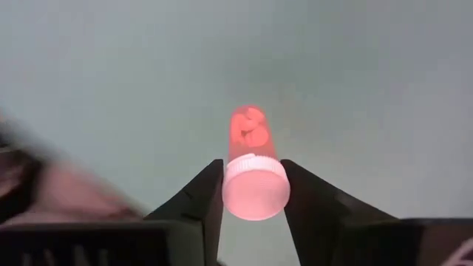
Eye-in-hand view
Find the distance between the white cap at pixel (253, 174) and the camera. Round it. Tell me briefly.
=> 8 centimeters, roughly.
